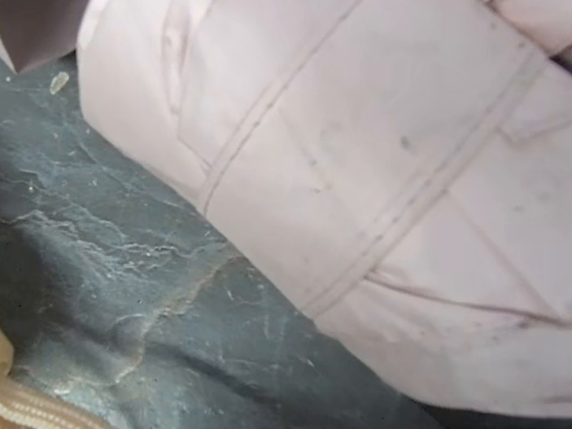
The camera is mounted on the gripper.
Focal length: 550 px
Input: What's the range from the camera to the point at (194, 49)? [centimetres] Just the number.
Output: 9.3
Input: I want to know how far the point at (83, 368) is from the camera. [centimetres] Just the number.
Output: 13.0
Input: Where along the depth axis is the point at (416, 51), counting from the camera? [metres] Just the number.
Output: 0.093
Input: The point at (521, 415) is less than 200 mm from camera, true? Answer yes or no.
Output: Yes
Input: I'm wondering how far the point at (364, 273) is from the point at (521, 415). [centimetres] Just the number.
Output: 3.1
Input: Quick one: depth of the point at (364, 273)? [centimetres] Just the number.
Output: 9.2
